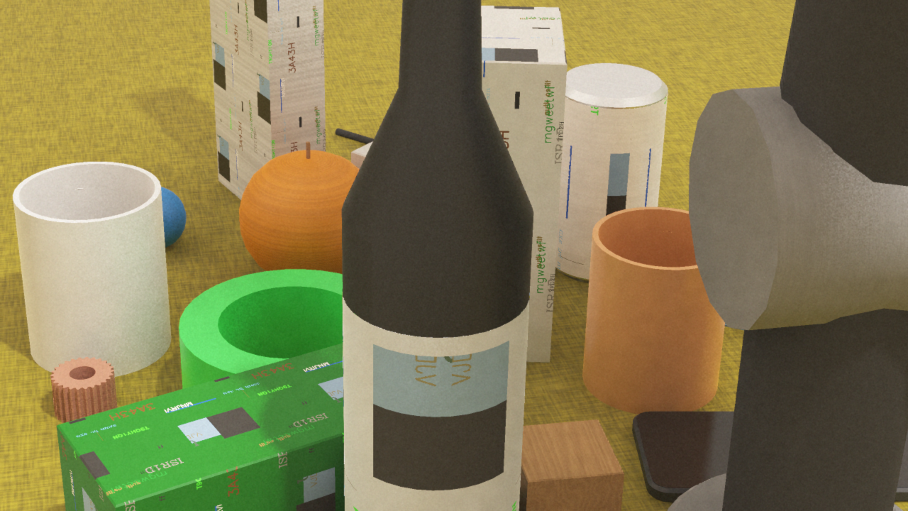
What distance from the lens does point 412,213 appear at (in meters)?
0.59

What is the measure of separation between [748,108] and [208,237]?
1.678 ft

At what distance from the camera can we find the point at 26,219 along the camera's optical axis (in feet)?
2.71

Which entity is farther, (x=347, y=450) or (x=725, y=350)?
(x=725, y=350)

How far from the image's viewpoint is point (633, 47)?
1352 millimetres

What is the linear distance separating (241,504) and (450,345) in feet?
0.45

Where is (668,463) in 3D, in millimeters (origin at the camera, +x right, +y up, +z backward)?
(107, -103, -786)

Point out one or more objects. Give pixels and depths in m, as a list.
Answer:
- cube (569, 468): 0.716 m
- can (606, 153): 0.924 m

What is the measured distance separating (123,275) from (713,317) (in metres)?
0.31

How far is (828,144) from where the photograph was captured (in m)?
0.57

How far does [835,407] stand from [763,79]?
71.3cm

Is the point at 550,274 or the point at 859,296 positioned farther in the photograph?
the point at 550,274

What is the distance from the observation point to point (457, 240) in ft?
1.95

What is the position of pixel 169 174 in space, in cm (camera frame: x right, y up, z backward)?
(-19.8, 5.6, -109.9)

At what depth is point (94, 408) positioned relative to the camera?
81.5 cm

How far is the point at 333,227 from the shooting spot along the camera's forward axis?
0.92 m

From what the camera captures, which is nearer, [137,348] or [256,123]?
[137,348]

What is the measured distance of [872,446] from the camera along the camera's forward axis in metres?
0.63
